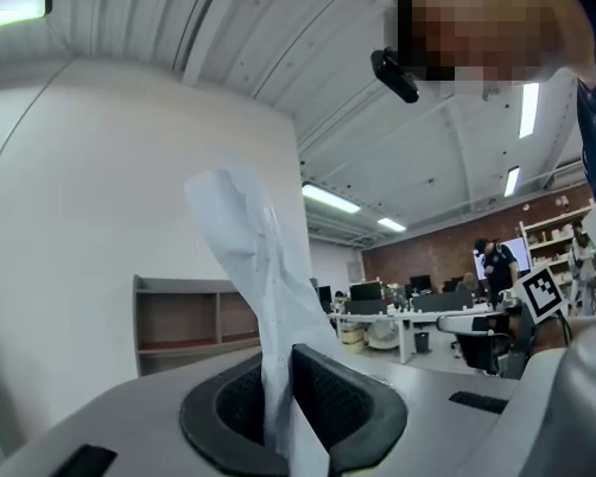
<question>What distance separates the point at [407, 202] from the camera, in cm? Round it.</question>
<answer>357 centimetres</answer>
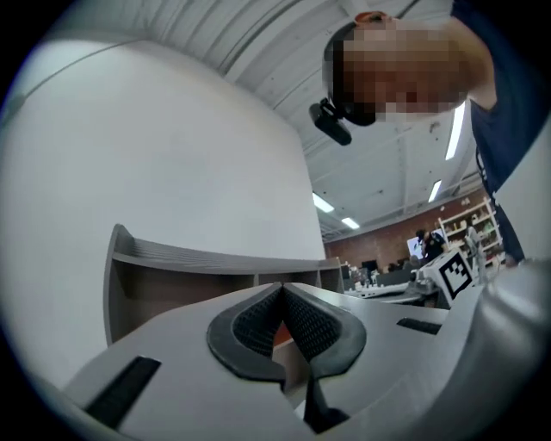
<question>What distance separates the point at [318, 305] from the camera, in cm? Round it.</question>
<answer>7 centimetres</answer>
